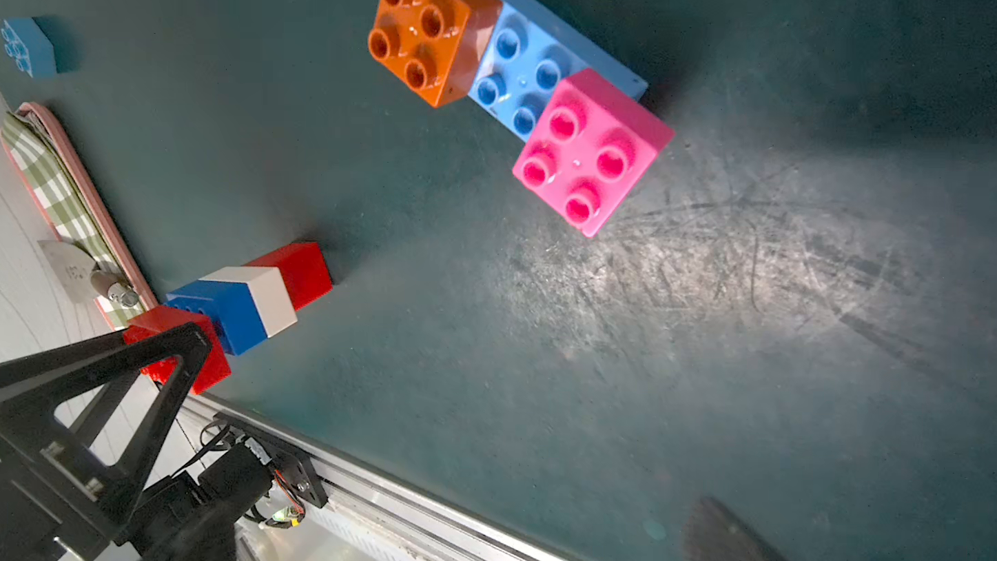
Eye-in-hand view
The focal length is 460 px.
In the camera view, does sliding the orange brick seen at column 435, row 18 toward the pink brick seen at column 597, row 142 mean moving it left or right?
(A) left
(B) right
(B) right
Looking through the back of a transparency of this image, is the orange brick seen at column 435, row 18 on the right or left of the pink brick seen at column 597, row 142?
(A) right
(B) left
(A) right
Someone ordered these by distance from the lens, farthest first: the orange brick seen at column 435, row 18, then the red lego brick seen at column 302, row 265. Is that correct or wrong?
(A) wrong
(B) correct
(A) wrong
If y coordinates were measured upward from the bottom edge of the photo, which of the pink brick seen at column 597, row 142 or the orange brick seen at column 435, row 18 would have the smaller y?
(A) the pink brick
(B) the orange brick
(A) the pink brick
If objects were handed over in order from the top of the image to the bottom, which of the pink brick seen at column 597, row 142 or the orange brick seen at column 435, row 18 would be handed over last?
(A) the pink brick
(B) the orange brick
(A) the pink brick
